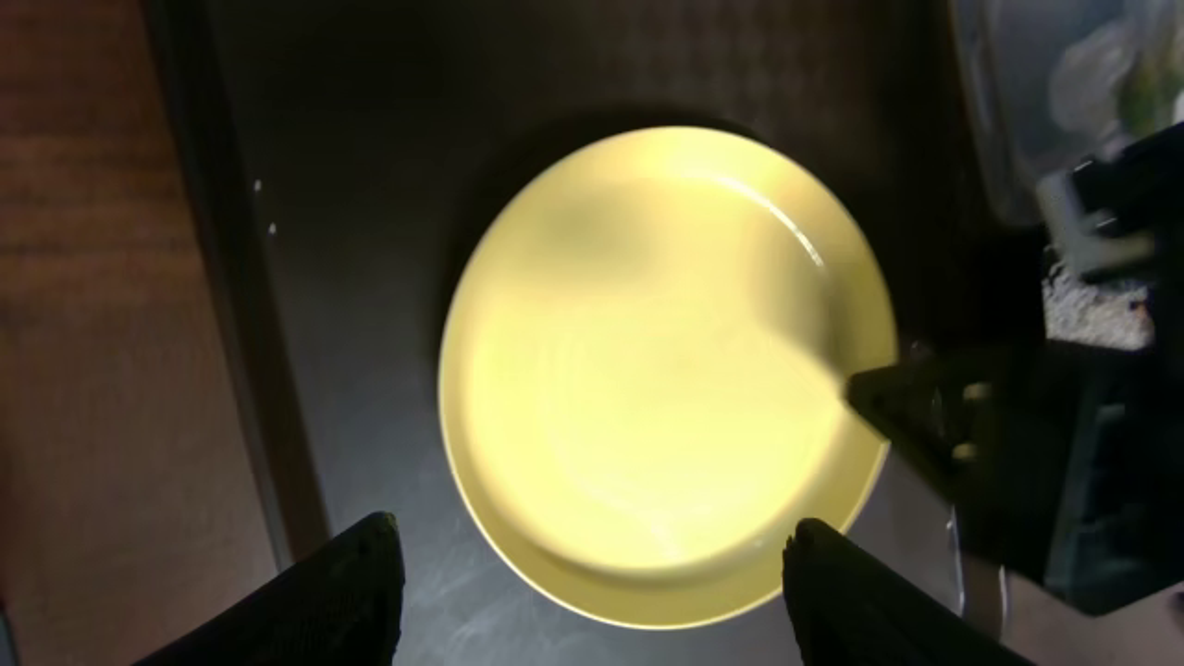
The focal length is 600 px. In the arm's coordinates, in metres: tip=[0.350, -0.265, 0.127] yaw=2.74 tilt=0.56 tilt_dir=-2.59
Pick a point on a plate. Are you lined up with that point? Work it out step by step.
Plate: at (672, 308)
Going straight down, the gripper lands at: (473, 426)
Gap right in the picture ≈ 0.075 m
Gap up in the picture ≈ 0.043 m
Picture right, in the arm's axes = (cos(yaw), sin(yaw)) = (cos(2.74), sin(2.74)) = (-0.920, 0.391)
Picture up, in the arm's axes = (-sin(yaw), cos(yaw)) = (-0.391, -0.920)
Move = gap right · picture right + gap up · picture up = 0.075 · (-0.920, 0.391) + 0.043 · (-0.391, -0.920) = (-0.086, -0.010) m
Target = tip + move = (0.350, -0.265) + (-0.086, -0.010) = (0.264, -0.275) m
Distance to move = √((-0.086)² + (-0.010)²) = 0.087 m
Lined up (within 0.02 m)? 0.087 ≥ 0.02, so no
